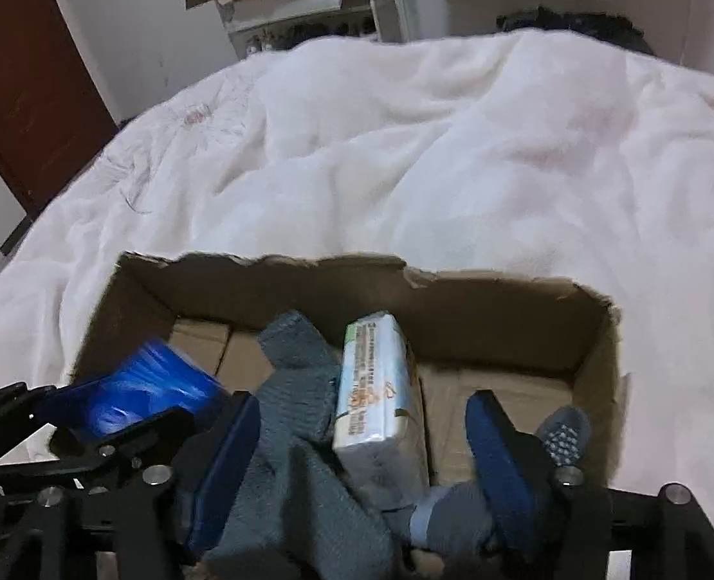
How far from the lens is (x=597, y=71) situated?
0.36 m

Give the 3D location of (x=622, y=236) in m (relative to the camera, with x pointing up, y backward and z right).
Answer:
(0.043, -0.263, 0.212)

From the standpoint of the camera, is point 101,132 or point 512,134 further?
point 101,132

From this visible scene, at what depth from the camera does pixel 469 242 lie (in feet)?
0.71

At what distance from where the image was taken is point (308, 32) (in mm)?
1560

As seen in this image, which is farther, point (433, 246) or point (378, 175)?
point (378, 175)

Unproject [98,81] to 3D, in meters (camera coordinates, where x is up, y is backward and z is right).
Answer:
(1.693, -2.386, -2.105)

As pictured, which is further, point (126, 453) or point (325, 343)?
point (325, 343)

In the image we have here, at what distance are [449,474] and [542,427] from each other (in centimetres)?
5.4

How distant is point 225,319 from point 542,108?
316 millimetres

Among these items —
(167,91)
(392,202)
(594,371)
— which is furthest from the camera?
(167,91)

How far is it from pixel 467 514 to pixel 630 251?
25.1 cm

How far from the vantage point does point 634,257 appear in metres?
0.25

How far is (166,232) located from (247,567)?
1.206ft

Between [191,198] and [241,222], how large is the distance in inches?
5.41

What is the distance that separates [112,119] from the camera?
2603 mm

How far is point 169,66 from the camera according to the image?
2190mm

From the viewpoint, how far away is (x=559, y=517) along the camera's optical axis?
62mm

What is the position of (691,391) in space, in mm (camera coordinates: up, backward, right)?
(-63, -175, 208)

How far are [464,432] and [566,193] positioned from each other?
0.21 m

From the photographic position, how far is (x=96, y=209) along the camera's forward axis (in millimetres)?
485

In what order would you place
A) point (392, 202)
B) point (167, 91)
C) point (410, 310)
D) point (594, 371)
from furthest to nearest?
point (167, 91), point (392, 202), point (410, 310), point (594, 371)

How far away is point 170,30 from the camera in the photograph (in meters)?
1.95
